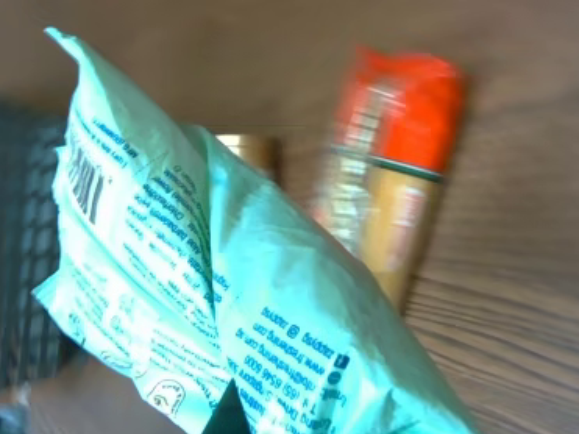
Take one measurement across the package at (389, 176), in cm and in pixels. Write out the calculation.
True size ≈ 6.9 cm
Endpoints: (329, 159), (437, 190)
Size in the image = sqrt((437 - 329)^2 + (190 - 159)^2) = 112 px
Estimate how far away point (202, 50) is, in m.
0.52
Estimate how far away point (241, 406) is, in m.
0.07
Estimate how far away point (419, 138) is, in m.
0.28
